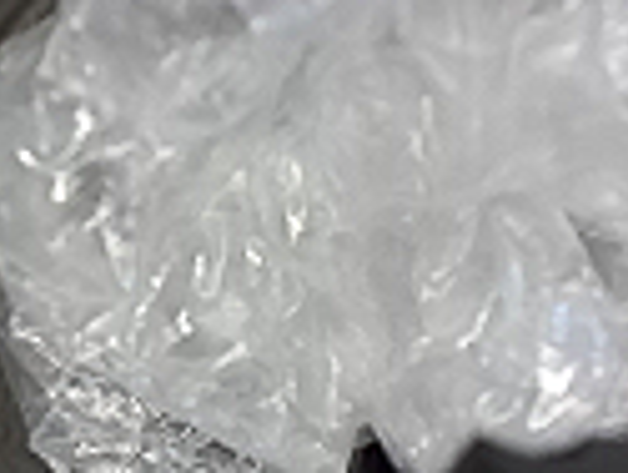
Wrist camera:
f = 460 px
Determine whether the surface at [92, 410] or the surface at [263, 389] is closer to the camera. Reply in plain English. -> Closer: the surface at [263, 389]
Compute the depth of the surface at [268, 374] in camera coordinates. Reply in plain English. -> Looks like 0.139 m.
How far does the surface at [163, 415] lie from the point of view of this shot? Reply in plain English. -> Its depth is about 0.156 m.
Has the surface at [344, 410] got more than 0.2 m of space between it and the camera? Reply YES or NO. -> NO
